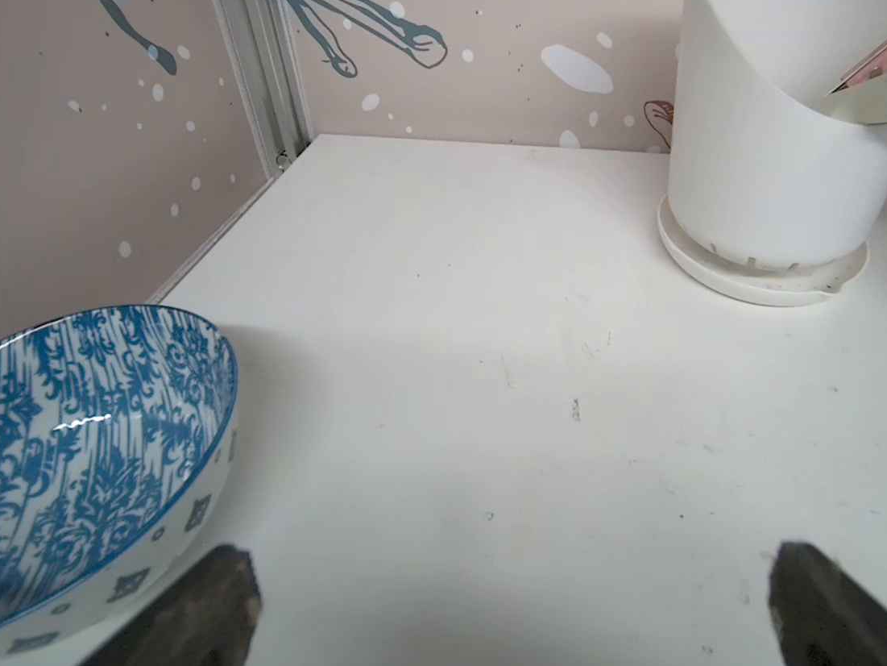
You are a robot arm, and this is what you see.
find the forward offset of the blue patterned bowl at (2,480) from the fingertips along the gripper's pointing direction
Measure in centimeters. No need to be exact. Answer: About 8 cm, forward only.
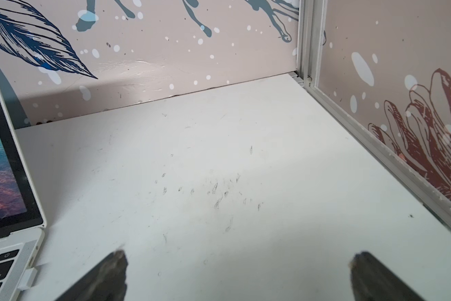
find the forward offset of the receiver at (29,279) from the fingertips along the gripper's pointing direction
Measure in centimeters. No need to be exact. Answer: About 6 cm, forward only.
